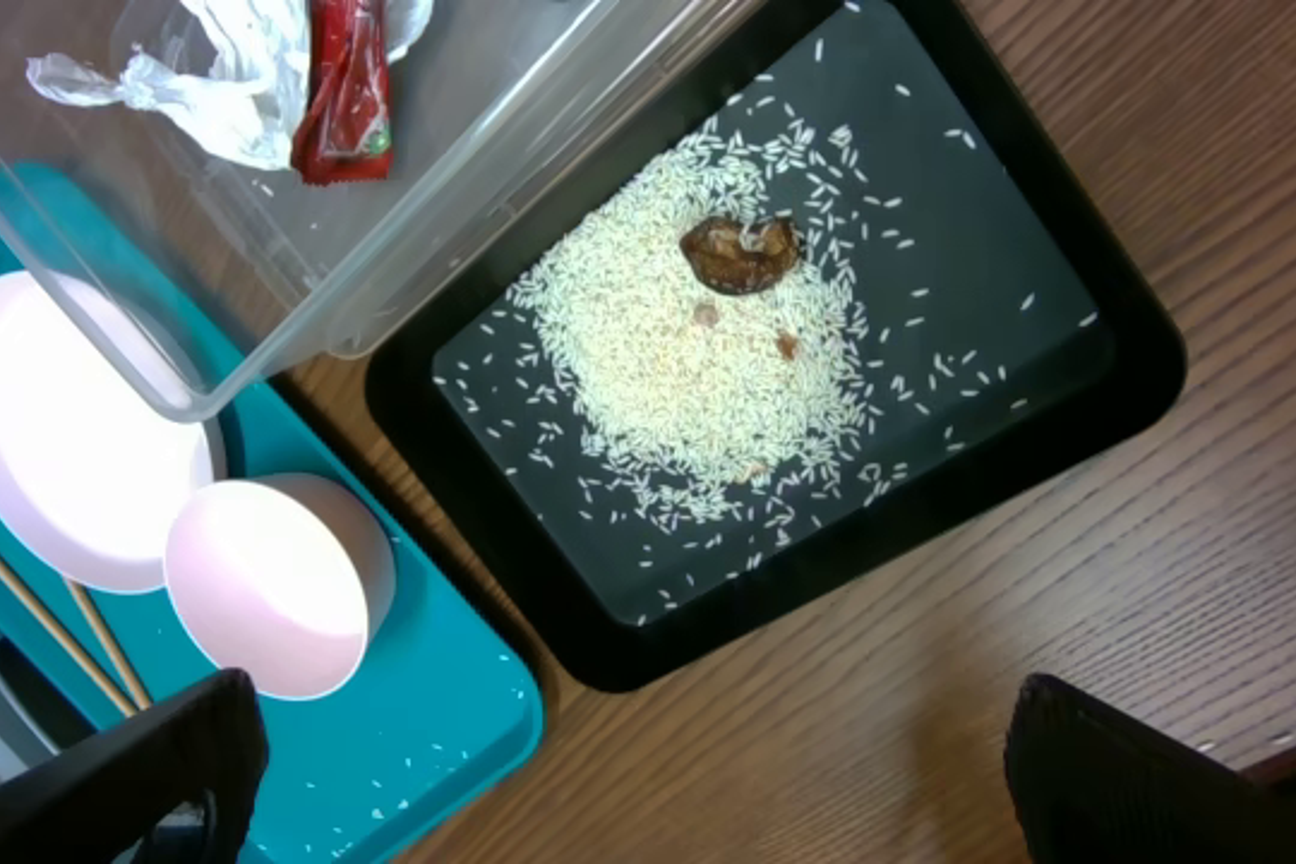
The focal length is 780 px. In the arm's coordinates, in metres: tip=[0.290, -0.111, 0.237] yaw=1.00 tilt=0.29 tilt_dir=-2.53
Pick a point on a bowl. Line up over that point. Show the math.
Bowl: pixel (279, 555)
Where the gripper would land: (795, 336)
Gap right in the picture ≈ -0.259 m
Gap up in the picture ≈ -0.132 m
Picture right, in the arm's axes = (cos(yaw), sin(yaw)) = (cos(1.00), sin(1.00)) = (0.540, 0.841)
Picture up, in the arm's axes = (-sin(yaw), cos(yaw)) = (-0.841, 0.540)
Move = gap right · picture right + gap up · picture up = -0.259 · (0.540, 0.841) + (-0.132) · (-0.841, 0.540) = (-0.029, -0.289) m
New position = tip + move = (0.290, -0.111) + (-0.029, -0.289) = (0.261, -0.400) m
Length of the move = √((-0.029)² + (-0.289)²) = 0.290 m
Lined up before the move (within 0.02 m)? 0.290 ≥ 0.02, so no
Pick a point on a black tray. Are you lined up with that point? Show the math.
Black tray: pixel (634, 596)
Where the gripper would land: (795, 336)
Gap right in the picture ≈ -0.067 m
Gap up in the picture ≈ -0.132 m
Picture right, in the arm's axes = (cos(yaw), sin(yaw)) = (cos(1.00), sin(1.00)) = (0.540, 0.841)
Picture up, in the arm's axes = (-sin(yaw), cos(yaw)) = (-0.841, 0.540)
Move = gap right · picture right + gap up · picture up = -0.067 · (0.540, 0.841) + (-0.132) · (-0.841, 0.540) = (0.075, -0.128) m
New position = tip + move = (0.290, -0.111) + (0.075, -0.128) = (0.365, -0.239) m
Length of the move = √(0.075² + (-0.128)²) = 0.148 m
Lined up (within 0.02 m)? 0.148 ≥ 0.02, so no
